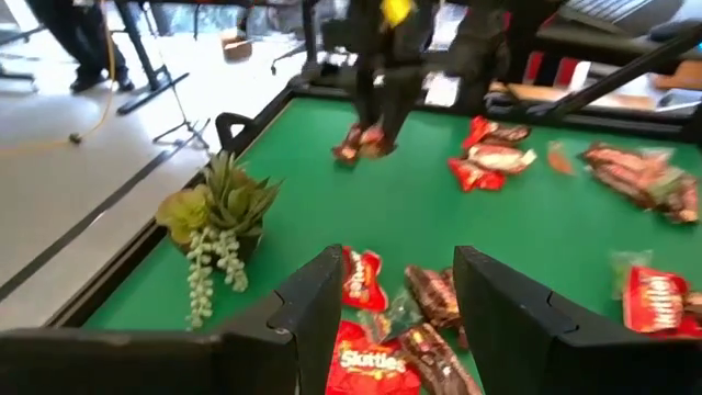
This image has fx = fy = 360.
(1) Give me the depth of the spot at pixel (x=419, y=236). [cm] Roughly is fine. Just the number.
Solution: 44
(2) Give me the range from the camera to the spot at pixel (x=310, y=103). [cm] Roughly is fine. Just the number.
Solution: 72
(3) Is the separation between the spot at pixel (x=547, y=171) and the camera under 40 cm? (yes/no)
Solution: No
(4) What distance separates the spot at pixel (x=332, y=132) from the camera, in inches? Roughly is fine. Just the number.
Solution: 25
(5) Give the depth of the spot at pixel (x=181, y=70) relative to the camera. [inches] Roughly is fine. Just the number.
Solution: 120
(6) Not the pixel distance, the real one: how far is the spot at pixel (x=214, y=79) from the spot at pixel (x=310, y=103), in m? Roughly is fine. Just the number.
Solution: 2.56
